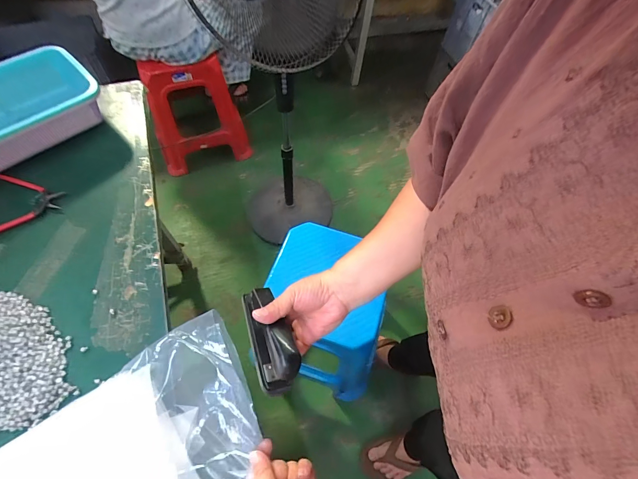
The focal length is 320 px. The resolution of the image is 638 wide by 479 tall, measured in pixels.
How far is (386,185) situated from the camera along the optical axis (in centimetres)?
159.7

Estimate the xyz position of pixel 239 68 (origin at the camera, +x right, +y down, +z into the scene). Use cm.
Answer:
(-34.9, -75.5, 140.6)

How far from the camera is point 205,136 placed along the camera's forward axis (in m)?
1.379

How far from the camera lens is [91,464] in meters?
0.356

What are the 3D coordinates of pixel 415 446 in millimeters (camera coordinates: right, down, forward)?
(278, 595, 916)

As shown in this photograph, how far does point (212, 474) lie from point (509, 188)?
0.404 metres

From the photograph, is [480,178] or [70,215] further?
[70,215]

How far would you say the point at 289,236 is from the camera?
33.36 inches

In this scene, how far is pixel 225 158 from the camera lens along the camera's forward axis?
1.530m

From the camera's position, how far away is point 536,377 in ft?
0.486

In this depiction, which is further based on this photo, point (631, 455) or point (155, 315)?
point (155, 315)

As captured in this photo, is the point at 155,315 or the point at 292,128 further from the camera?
the point at 292,128

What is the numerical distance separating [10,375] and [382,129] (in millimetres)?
1779

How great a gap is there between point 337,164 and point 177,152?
2.440 ft

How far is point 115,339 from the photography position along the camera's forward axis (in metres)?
0.456

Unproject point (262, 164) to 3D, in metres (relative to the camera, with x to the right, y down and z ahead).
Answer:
(-0.278, -0.372, 1.579)

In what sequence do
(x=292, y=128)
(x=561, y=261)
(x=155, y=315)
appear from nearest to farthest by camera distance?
(x=561, y=261)
(x=155, y=315)
(x=292, y=128)

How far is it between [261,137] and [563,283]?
1554 millimetres

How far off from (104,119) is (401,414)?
118.8cm

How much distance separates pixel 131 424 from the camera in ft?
1.242

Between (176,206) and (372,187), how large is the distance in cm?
91.8

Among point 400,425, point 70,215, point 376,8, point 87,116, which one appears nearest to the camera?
point 70,215

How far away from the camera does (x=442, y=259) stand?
0.720 ft
